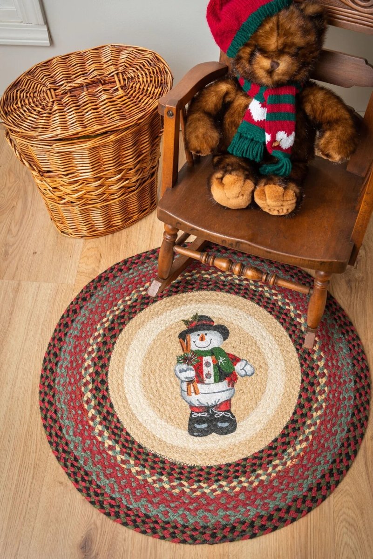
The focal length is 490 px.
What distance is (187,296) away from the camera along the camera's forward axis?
152 cm

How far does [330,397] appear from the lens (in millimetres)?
1324

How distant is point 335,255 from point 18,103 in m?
0.99

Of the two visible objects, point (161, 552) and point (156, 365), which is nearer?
point (161, 552)

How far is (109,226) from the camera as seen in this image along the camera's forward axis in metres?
1.65

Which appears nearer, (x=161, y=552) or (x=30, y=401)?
(x=161, y=552)

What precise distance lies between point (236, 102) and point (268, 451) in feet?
2.91

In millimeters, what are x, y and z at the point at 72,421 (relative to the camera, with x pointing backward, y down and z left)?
(-1294, 374, 300)

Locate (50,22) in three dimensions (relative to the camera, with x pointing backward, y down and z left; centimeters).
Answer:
(-171, -89, 47)

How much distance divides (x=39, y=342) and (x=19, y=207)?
0.58 metres

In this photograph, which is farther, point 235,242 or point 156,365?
point 156,365

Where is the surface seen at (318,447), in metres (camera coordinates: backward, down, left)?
(-1.25, 0.43, -0.34)

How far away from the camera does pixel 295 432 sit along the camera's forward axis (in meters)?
1.27

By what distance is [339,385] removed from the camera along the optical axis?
134 centimetres

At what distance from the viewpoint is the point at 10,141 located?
4.48 ft

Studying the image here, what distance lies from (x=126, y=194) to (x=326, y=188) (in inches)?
24.6

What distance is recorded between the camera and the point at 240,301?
1.50 metres

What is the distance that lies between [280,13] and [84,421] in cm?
110

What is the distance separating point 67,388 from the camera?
1.35 meters

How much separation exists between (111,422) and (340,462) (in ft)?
1.95

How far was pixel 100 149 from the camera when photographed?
4.41 ft
